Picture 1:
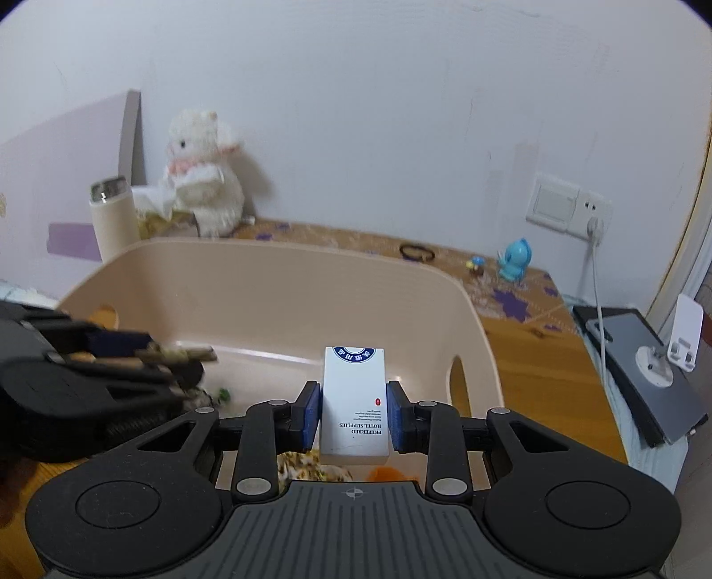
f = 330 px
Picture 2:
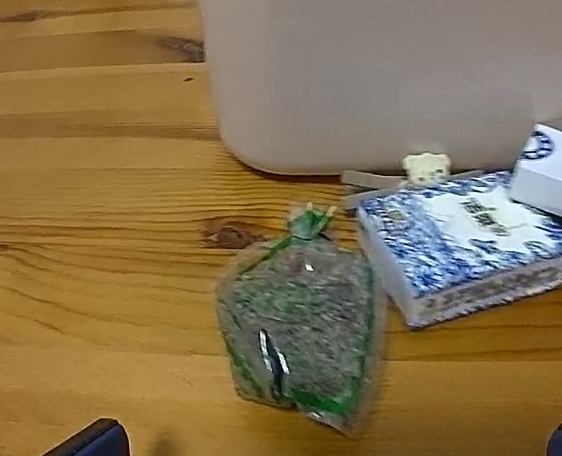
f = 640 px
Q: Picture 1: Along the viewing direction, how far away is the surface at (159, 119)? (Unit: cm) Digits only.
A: 50.5
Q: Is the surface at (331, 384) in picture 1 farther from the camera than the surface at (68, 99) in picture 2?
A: No.
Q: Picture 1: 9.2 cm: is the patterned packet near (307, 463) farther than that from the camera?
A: Yes.
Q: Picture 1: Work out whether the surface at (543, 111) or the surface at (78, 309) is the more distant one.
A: surface at (543, 111)
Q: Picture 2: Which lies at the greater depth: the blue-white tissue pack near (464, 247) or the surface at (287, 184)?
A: surface at (287, 184)
